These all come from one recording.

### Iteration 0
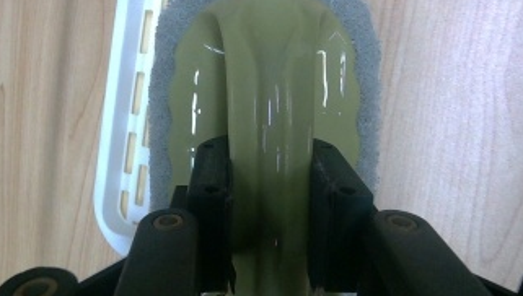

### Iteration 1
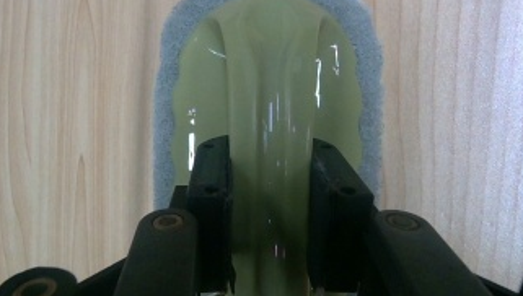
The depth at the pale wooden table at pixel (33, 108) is 0.22 m.
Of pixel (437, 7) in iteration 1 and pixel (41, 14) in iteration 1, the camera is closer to pixel (437, 7) in iteration 1.
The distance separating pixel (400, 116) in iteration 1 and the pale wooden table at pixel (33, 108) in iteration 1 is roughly 0.22 m.
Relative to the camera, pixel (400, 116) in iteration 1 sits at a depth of 0.15 m.
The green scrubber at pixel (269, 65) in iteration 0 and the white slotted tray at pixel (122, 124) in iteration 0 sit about 0.12 m from each other.
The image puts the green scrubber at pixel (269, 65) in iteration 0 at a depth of 0.09 m.
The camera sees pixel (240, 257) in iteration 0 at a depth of 0.09 m.
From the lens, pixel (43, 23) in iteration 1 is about 0.22 m away.
